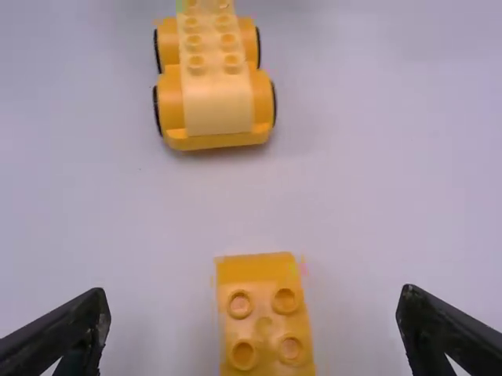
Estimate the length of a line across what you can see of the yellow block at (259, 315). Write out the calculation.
True size ≈ 3.0 cm
Edge pixels: (219, 318), (307, 313)
Size in pixels = √((307 - 219)² + (318 - 313)²) = 88 px
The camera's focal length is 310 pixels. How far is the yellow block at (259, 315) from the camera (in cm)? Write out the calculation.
Distance from the camera = focal length × true size / size in pixels = 310 × 3.0 / 88 = 10.6 cm
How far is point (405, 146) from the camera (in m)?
0.18
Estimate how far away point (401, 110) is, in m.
0.20
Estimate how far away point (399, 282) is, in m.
0.14
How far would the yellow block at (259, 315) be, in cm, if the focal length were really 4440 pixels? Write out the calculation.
Distance from the camera = focal length × true size / size in pixels = 4440 × 3.0 / 88 = 151.4 cm
